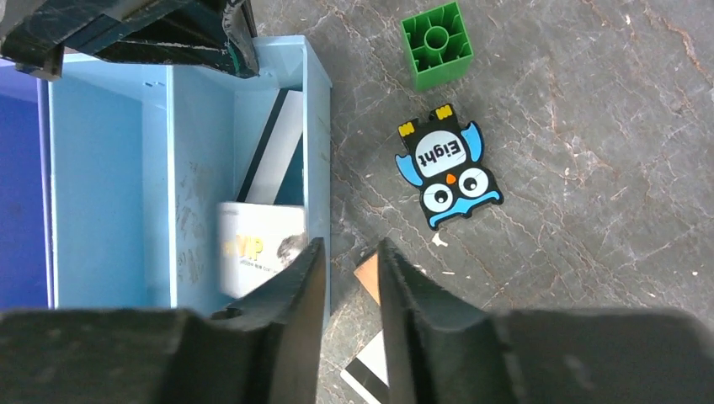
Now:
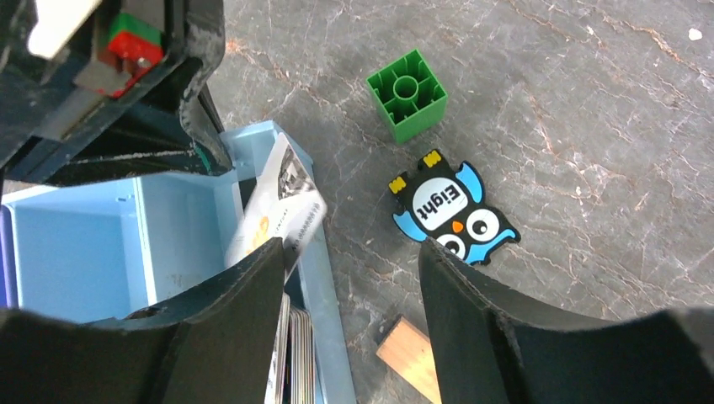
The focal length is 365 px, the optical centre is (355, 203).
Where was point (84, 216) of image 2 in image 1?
[110, 95]
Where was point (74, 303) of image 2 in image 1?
[95, 173]
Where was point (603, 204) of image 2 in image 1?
[584, 188]
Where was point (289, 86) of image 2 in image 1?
[324, 9]
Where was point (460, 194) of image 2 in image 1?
[460, 151]
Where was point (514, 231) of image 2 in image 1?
[500, 194]
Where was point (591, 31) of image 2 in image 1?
[628, 20]
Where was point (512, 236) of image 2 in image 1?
[496, 197]
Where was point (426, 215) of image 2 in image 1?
[425, 163]
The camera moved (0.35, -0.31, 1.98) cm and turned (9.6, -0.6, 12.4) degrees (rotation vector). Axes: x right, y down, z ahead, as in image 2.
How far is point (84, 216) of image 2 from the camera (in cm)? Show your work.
Same point in image 1: (110, 95)
Lens distortion: small
Corrected for the turn = (110, 95) rotated by (-9.6, 0.6, -12.4) degrees = (110, 211)
Disparity in x = 110 − 84 = 26 px
Pixels from centre = 110 − 355 = -245 px
Depth = (focal length × move right − pixels from centre × move ahead) ÷ disparity = (365 × 0.35 − (-245) × 1.98) ÷ 26 = (127.75 − (-485.1)) ÷ 26 = 612.85 ÷ 26 = 23.6 cm
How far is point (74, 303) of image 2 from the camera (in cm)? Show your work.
Same point in image 1: (95, 173)
Lens distortion: small
Corrected for the turn = (95, 173) rotated by (-9.6, 0.6, -12.4) degrees = (104, 290)
Disparity in x = 104 − 74 = 30 px
Pixels from centre = 104 − 355 = -251 px
Depth = (focal length × move right − pixels from centre × move ahead) ÷ disparity = (365 × 0.35 − (-251) × 1.98) ÷ 30 = (127.75 − (-496.98)) ÷ 30 = 624.73 ÷ 30 = 20.8 cm
